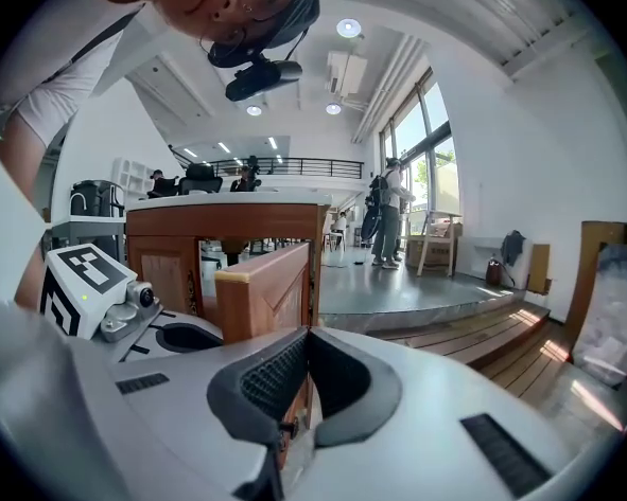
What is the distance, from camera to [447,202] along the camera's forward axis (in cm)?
275.4

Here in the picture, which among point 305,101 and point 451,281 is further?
point 305,101

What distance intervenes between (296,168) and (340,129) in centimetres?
297.0

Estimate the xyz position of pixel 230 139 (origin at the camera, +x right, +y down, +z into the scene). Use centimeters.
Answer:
(-409.6, -553.2, 637.0)

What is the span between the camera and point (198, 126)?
5.906 meters

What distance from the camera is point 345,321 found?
2.728 ft

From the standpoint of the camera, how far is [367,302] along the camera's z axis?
1008 millimetres

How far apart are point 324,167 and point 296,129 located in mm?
2373

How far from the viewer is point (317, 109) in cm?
623.0

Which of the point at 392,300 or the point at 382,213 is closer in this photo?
the point at 392,300

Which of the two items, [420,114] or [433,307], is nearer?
[433,307]

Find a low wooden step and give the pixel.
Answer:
(497, 345)

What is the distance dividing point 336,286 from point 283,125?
8308mm

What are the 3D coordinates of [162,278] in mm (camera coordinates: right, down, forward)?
(-436, 84, 355)

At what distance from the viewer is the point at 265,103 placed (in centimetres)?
572.3

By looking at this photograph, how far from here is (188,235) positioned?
33.8cm

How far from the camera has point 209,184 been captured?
63.48 inches

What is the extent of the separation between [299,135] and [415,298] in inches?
324.30
